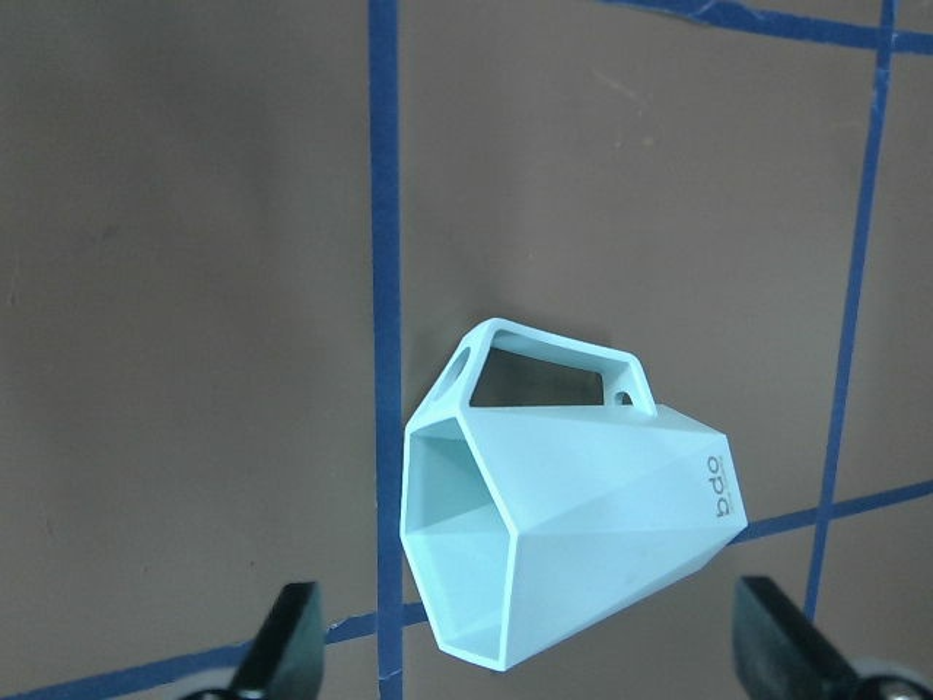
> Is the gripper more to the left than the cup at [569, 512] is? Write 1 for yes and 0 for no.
1
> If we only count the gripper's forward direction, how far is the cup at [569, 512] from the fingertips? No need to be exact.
The cup at [569, 512] lies ahead of the gripper tips, along the gripper axis, by 4 cm.
